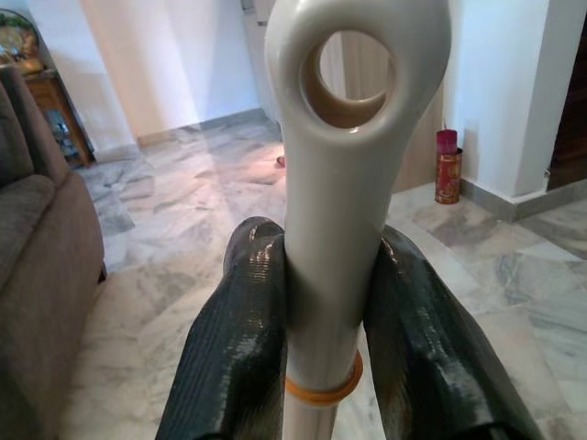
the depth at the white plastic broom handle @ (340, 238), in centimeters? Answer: 7.1 centimeters
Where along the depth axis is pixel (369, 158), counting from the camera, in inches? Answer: 2.5 inches
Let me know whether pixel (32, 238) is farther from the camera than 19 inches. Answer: yes
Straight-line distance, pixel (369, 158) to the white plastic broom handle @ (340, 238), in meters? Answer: 0.017 meters
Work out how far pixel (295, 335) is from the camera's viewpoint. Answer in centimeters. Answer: 8.9 centimeters
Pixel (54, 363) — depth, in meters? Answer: 0.911 meters
